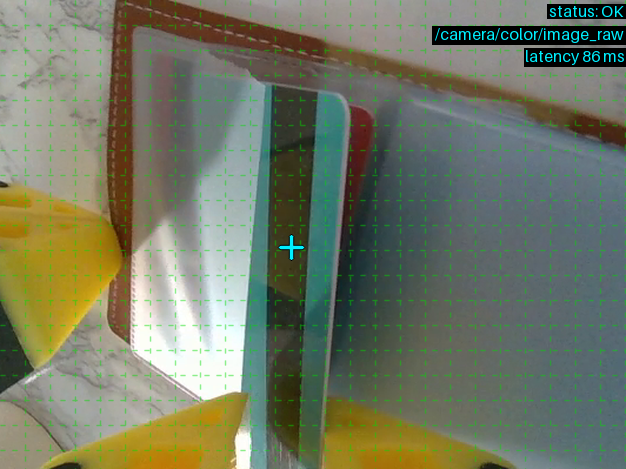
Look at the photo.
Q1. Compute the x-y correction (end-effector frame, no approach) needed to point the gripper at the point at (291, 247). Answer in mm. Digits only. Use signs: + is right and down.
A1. 2, -35

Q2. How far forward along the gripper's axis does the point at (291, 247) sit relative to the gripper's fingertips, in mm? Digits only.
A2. 6

